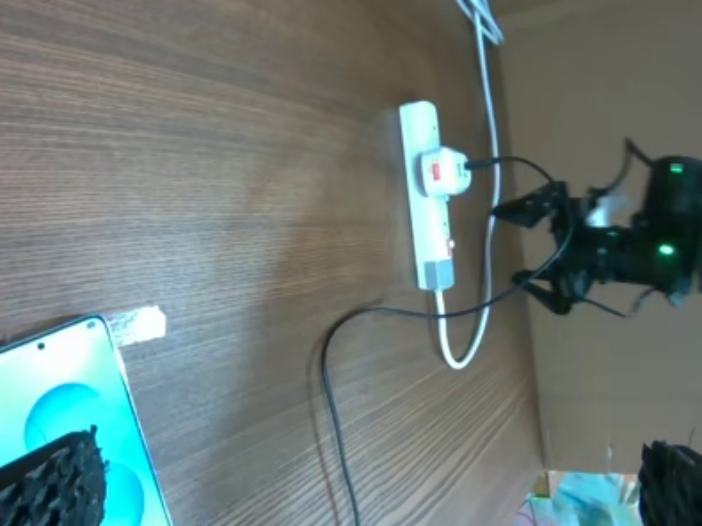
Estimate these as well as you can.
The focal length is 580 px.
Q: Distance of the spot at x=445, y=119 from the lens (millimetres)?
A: 729 mm from the camera.
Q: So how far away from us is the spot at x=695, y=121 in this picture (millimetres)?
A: Roughly 826 mm from the viewpoint.
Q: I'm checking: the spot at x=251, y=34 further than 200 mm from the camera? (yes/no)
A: yes
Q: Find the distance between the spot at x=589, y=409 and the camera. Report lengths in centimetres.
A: The depth is 94.8 cm.
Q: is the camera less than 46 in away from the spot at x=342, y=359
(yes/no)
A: yes
